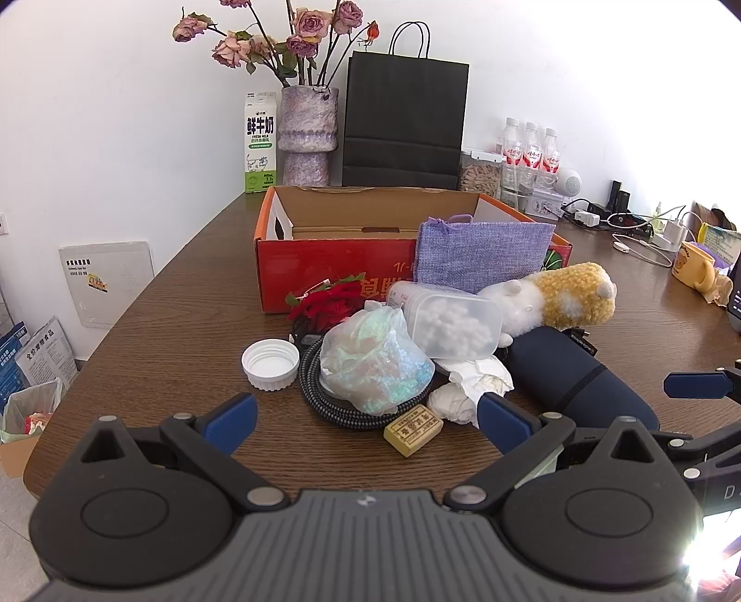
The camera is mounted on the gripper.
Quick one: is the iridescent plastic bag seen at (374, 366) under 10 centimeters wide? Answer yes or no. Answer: Yes
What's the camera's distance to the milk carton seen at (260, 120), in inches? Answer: Looks like 25.4 inches.
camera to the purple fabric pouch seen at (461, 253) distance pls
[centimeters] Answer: Depth: 28.9 centimeters.
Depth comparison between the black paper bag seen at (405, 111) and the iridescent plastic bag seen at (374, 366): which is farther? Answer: The black paper bag is further.
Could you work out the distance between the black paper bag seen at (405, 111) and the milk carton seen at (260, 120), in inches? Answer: Looks like 12.3 inches.
